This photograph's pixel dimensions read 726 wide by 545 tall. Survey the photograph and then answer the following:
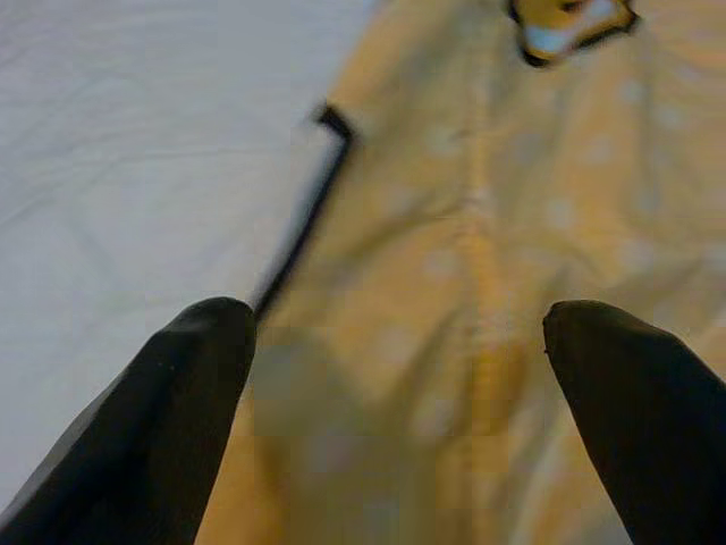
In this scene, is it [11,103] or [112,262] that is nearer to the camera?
[112,262]

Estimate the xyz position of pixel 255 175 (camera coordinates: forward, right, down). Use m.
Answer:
(0.237, -0.058, -0.053)

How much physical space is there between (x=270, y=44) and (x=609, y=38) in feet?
0.651

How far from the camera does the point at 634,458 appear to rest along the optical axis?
0.237 feet

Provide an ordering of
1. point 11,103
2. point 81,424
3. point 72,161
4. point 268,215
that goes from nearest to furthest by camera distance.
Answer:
point 81,424, point 268,215, point 72,161, point 11,103

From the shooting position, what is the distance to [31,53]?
37.2cm

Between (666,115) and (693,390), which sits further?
(666,115)

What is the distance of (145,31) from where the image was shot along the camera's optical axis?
341 mm

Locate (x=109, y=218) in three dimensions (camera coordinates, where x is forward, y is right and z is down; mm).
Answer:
(254, -145, -33)

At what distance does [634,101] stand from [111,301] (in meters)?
0.248

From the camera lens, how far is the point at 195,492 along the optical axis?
73 millimetres

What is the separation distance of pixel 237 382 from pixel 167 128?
23.5cm

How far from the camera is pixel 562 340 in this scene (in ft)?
0.322

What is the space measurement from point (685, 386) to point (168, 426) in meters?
0.074

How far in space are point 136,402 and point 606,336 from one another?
78 mm

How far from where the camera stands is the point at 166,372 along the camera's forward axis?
0.068 metres

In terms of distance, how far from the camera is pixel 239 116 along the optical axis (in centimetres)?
26.4

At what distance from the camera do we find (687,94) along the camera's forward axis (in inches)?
6.63

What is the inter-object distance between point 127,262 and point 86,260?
29mm

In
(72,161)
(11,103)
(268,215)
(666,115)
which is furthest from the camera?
(11,103)

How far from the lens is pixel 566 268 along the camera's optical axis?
14.3 centimetres

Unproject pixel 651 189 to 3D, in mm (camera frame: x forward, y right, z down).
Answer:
(153, 96, -30)

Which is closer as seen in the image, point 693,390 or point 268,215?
point 693,390
